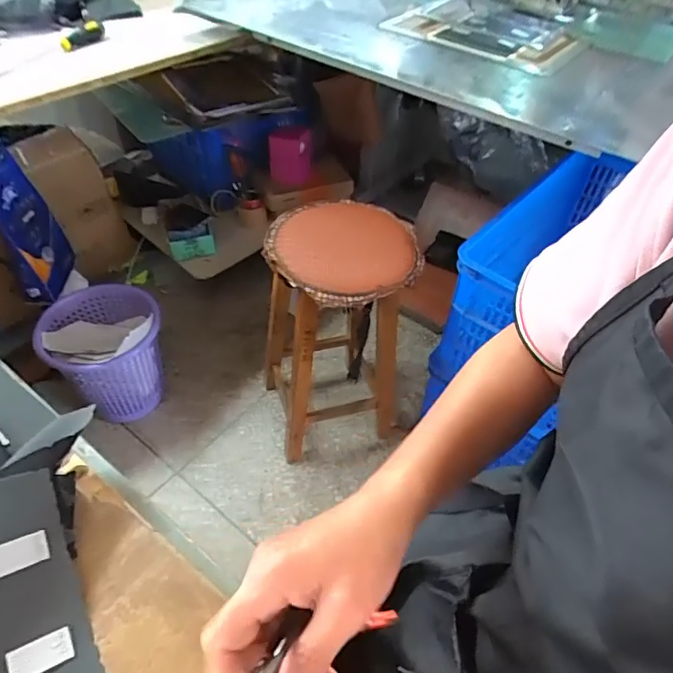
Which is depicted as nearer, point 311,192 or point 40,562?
point 40,562

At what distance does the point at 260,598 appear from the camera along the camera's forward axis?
0.765 feet

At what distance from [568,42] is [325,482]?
3.680ft

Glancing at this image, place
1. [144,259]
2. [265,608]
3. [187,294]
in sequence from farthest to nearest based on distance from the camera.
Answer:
[144,259] → [187,294] → [265,608]

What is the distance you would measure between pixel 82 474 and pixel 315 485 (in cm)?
91.2

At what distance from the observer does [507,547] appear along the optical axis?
14.35 inches

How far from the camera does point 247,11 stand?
1.203 m

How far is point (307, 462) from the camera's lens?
1.351 m

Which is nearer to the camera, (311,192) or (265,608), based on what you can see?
(265,608)

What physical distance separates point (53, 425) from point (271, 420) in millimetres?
1040

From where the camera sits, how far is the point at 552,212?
4.083 ft

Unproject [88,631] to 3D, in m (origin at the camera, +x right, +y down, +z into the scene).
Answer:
(-0.175, 0.208, 0.359)

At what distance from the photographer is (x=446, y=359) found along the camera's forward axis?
1.099 meters

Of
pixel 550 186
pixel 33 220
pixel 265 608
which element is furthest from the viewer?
pixel 33 220

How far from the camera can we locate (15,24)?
4.963ft

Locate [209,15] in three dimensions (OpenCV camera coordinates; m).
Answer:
(-0.330, -0.837, 1.316)

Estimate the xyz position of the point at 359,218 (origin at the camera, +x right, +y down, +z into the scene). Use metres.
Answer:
(0.049, -0.247, 1.057)

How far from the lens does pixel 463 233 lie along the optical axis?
1940 mm

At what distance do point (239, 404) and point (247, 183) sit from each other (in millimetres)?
783

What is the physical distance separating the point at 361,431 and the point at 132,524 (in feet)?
3.329

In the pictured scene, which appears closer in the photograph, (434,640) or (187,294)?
(434,640)

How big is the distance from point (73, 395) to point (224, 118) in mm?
946

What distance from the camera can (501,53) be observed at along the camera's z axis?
95.3cm
